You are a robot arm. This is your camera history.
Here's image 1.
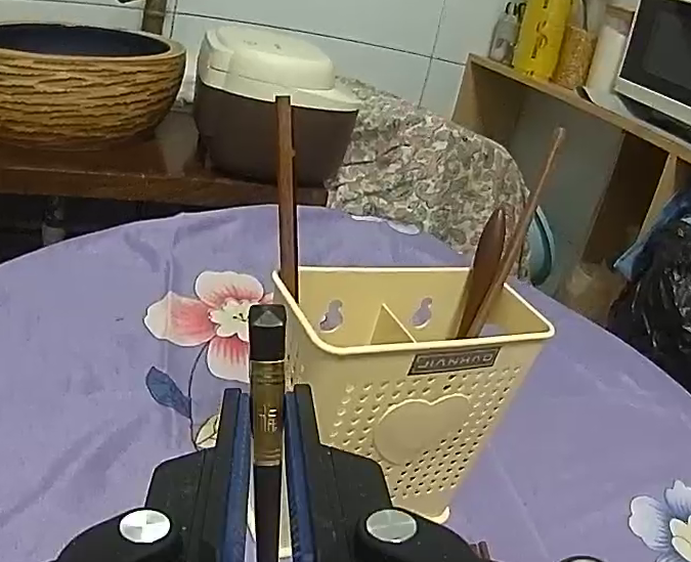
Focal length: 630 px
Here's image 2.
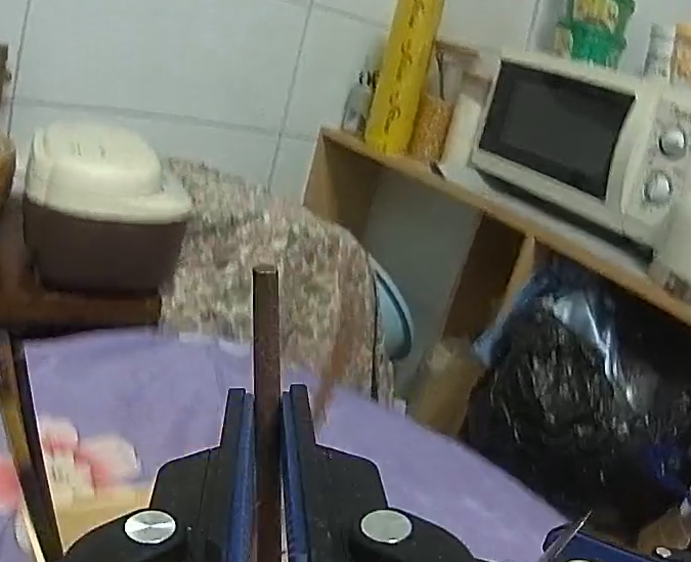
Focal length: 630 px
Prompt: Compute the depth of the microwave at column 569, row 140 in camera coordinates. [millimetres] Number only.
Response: 999

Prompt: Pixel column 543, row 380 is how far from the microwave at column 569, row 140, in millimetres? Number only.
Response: 408

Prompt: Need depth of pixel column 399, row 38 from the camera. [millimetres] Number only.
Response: 1219

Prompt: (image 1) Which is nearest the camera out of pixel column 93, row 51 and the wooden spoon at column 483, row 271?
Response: wooden spoon at column 483, row 271

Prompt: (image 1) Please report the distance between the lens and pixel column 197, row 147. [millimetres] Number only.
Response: 943

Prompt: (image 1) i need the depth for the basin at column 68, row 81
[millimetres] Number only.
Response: 729

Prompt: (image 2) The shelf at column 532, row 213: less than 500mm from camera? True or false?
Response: false

